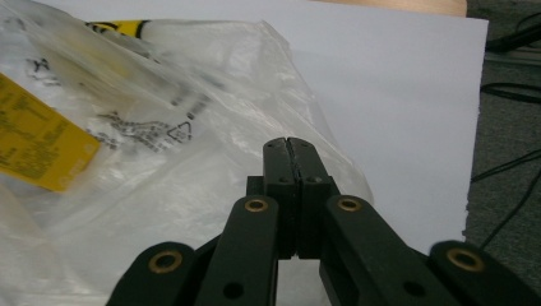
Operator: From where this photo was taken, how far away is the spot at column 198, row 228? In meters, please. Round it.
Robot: 0.15 meters
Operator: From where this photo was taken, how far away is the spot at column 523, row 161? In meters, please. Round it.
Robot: 0.86 meters
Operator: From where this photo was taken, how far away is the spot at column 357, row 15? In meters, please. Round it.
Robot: 0.22 meters
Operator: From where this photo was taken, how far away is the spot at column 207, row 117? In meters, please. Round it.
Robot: 0.19 meters
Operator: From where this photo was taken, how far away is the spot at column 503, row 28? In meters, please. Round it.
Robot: 1.06 meters
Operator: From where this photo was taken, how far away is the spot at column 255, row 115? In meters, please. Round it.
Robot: 0.18 meters
